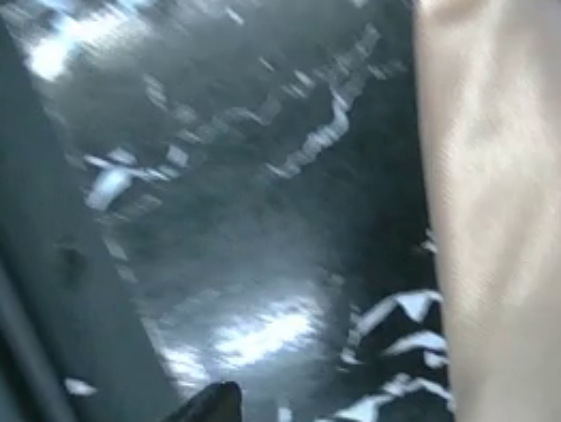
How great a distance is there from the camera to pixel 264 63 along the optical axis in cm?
21.0

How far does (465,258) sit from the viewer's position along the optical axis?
0.619ft

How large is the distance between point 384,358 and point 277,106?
68mm

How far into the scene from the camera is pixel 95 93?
0.220m

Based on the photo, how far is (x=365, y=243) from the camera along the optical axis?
20.9cm

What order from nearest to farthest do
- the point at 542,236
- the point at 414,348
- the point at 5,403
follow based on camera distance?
the point at 542,236
the point at 414,348
the point at 5,403

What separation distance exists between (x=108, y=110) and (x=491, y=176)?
0.318 feet

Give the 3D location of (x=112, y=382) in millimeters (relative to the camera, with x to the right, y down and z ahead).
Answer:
(-45, 46, 230)

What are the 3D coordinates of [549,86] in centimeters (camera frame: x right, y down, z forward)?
(5.8, -2.7, 18.0)

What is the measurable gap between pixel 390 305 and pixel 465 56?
0.209 feet

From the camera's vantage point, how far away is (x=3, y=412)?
233 mm

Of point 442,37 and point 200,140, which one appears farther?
point 200,140

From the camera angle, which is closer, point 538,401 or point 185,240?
point 538,401

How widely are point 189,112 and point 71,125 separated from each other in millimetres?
30

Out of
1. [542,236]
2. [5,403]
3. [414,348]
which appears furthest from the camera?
[5,403]

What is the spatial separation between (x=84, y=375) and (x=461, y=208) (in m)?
0.113

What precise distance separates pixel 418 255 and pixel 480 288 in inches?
0.90

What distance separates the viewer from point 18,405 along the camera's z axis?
0.764ft

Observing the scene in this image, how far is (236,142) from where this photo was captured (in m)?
0.214

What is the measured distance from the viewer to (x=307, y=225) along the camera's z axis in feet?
0.695

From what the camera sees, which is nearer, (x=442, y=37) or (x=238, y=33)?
(x=442, y=37)

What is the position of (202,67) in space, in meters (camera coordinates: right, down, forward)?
(-0.018, -0.034, 0.213)

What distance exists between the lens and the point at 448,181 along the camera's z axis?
0.189m
